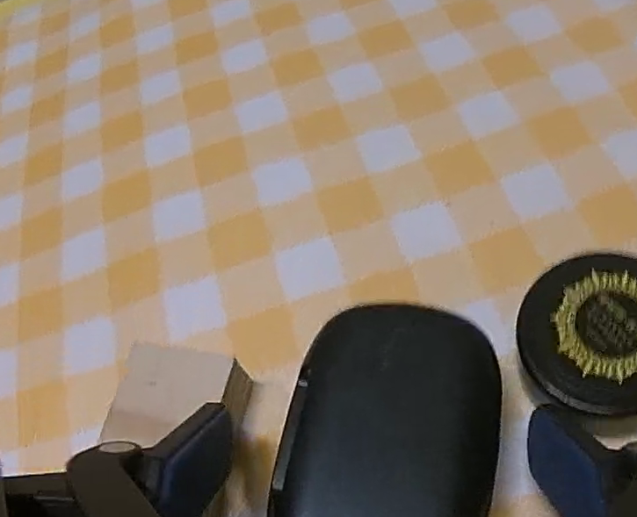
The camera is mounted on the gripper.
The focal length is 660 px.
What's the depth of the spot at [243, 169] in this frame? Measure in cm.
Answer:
24.0 centimeters
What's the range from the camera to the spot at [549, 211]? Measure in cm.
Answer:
20.2 centimeters
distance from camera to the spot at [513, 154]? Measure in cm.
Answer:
21.8 centimeters
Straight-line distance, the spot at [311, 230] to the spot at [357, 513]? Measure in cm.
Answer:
10.9 centimeters
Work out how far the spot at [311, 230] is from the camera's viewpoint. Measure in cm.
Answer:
21.8 centimeters
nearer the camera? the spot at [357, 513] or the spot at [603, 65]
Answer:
The spot at [357, 513]
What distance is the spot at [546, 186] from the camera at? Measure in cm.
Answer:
20.7 centimeters
